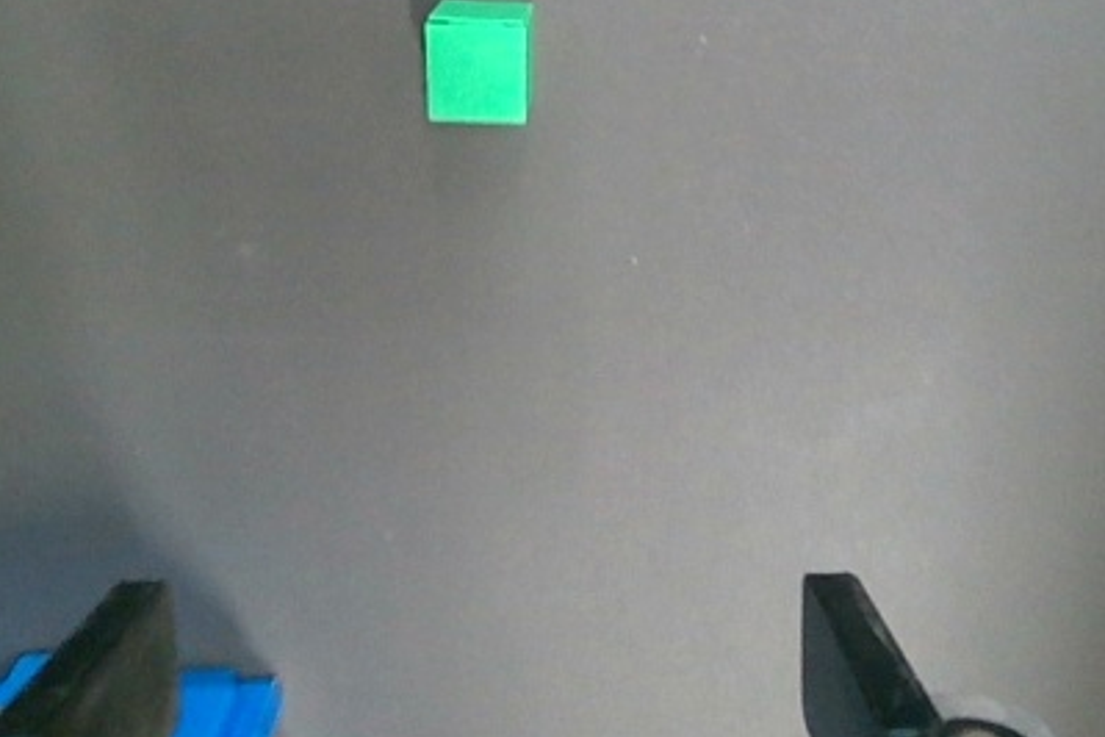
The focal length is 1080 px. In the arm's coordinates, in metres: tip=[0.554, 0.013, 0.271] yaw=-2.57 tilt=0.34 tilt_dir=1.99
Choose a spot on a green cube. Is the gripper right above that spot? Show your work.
Green cube: at (480, 37)
Going straight down, the gripper lands at: (569, 103)
Offset right in the image ≈ -0.029 m
Offset up in the image ≈ 0.034 m
Image right, in the arm's axes = (cos(yaw), sin(yaw)) = (cos(-2.57), sin(-2.57)) = (-0.841, -0.541)
Image up, in the arm's axes = (-sin(yaw), cos(yaw)) = (0.541, -0.841)
Move = offset right × image right + offset up × image up = -0.029 × (-0.841, -0.541) + 0.034 × (0.541, -0.841) = (0.043, -0.013) m
Target = tip + move = (0.554, 0.013) + (0.043, -0.013) = (0.597, 0.000) m
Length of the move = √(0.043² + (-0.013)²) = 0.045 m
Lined up (within 0.02 m)? 0.045 ≥ 0.02, so no
